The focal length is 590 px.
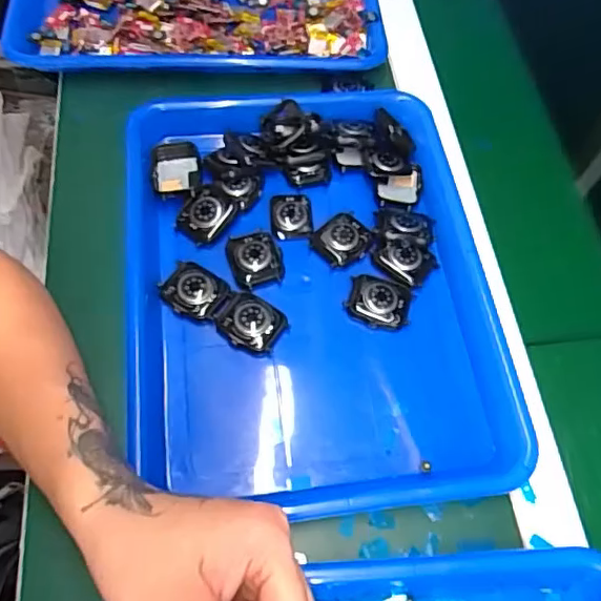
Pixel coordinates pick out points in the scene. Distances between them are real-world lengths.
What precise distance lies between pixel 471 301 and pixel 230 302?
6.73 inches

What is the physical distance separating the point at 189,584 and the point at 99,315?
0.435 meters

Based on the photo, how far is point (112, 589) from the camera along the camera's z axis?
243mm

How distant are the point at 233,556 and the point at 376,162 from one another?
0.326m

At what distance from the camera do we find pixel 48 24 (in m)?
0.525

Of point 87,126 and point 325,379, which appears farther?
point 87,126

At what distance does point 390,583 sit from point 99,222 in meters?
0.420

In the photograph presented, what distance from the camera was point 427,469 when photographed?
0.374m

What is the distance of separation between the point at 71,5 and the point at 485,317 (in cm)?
46.0

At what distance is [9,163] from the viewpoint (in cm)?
72.9

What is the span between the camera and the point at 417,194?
47.3 centimetres

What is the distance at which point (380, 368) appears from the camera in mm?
410

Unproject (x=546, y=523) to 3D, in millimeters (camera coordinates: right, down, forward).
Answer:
(155, 140, 370)

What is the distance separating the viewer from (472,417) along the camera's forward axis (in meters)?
0.386

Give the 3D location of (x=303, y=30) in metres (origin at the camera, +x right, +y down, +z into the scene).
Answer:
(0.002, -0.245, 0.535)

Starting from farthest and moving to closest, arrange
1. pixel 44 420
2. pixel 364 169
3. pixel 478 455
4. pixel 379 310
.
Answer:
1. pixel 364 169
2. pixel 379 310
3. pixel 478 455
4. pixel 44 420

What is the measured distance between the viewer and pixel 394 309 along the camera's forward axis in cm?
41.7

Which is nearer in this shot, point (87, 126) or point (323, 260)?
point (323, 260)

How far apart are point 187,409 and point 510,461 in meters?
0.208

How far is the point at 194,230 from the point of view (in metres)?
0.441

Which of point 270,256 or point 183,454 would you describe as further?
point 270,256

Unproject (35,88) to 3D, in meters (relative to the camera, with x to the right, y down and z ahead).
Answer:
(-0.612, -0.488, 1.356)

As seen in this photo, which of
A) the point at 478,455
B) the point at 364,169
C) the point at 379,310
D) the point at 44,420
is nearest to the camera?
the point at 44,420
